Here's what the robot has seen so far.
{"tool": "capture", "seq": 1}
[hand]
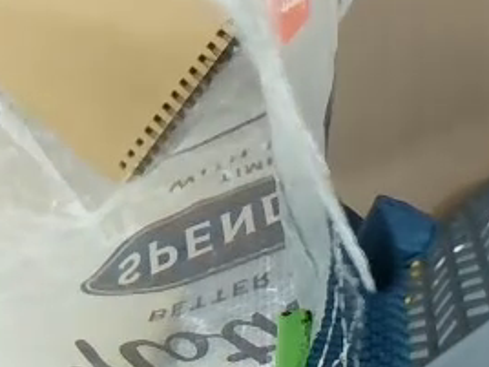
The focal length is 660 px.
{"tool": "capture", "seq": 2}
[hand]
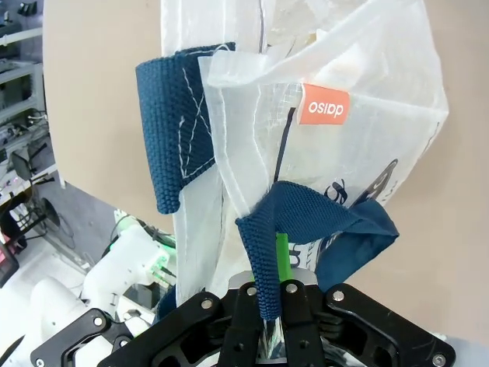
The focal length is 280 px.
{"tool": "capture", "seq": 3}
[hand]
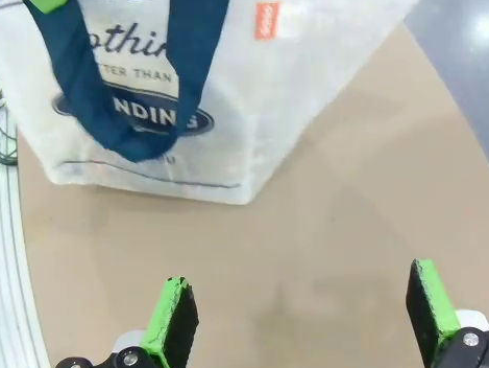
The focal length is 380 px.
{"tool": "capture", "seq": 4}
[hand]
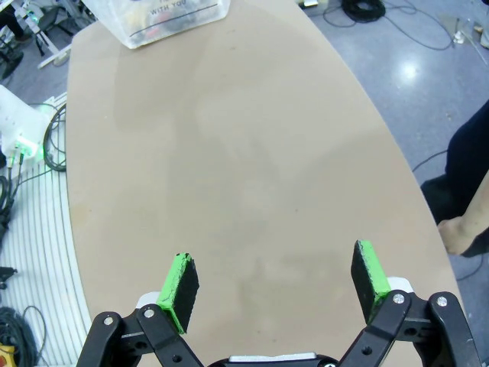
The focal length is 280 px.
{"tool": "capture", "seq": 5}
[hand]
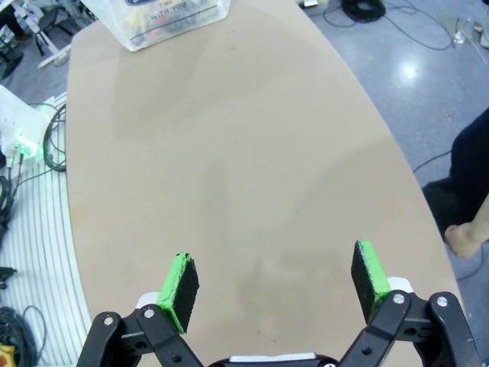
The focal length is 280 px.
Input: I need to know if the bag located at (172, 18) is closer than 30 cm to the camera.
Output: No.
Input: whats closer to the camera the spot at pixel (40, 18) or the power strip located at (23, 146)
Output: In the depth comparison of the spot at pixel (40, 18) and the power strip located at (23, 146), the closer one is the power strip located at (23, 146).
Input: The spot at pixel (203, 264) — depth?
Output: The spot at pixel (203, 264) lies at roughly 40.4 cm from the camera.
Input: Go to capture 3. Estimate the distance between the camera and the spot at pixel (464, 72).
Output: Seen from the camera, the spot at pixel (464, 72) lies at a depth of 127.8 cm.
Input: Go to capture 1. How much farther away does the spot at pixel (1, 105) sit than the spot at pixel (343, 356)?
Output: The camera's distance to the spot at pixel (1, 105) is greater than its distance to the spot at pixel (343, 356) by 28.3 cm.
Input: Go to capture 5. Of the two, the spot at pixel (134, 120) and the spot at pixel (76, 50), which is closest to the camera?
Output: Out of the spot at pixel (134, 120) and the spot at pixel (76, 50), closest to the camera is the spot at pixel (134, 120).
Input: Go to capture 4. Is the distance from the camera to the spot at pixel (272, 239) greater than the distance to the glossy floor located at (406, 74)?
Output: No.
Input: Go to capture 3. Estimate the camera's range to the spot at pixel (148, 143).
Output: Measured from the camera, the spot at pixel (148, 143) is 31.4 cm away.
